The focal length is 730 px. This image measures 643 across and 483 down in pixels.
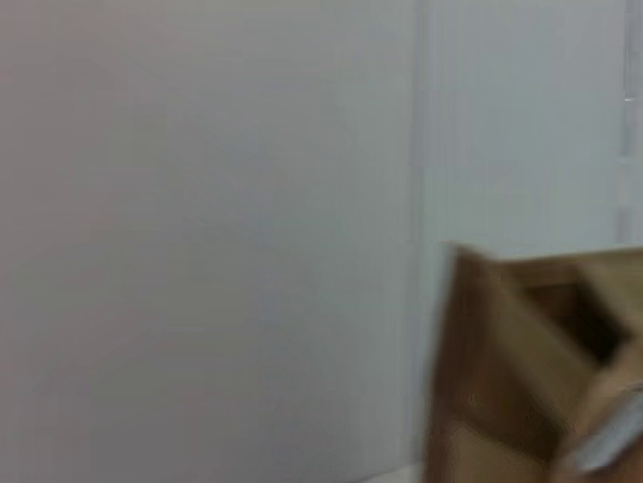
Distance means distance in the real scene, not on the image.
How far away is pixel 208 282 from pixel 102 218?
8.3 cm

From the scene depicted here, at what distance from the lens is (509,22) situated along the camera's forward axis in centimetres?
65.8

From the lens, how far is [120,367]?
16.70 inches

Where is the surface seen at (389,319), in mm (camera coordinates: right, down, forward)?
(54, 61, 576)

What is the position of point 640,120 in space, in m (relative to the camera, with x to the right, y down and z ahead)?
(0.357, -0.136, 0.828)

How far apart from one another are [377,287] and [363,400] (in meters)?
0.088

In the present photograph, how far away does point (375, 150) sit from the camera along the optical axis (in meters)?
0.543

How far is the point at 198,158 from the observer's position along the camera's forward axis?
43.4 cm

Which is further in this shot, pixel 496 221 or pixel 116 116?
pixel 496 221

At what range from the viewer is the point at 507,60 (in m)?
0.660

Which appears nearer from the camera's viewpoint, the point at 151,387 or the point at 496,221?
the point at 151,387

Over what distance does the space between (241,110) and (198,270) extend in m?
0.102

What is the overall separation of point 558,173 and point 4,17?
0.538 m

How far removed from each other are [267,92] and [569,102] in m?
0.386

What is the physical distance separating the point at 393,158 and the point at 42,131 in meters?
0.272

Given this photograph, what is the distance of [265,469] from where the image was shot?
0.508 metres

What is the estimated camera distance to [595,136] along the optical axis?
2.496 feet

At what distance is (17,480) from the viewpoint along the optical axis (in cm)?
39.7

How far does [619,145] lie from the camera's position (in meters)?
0.797

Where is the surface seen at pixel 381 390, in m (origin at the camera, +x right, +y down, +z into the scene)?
(0.047, 0.117, 0.578)

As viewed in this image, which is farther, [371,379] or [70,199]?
[371,379]
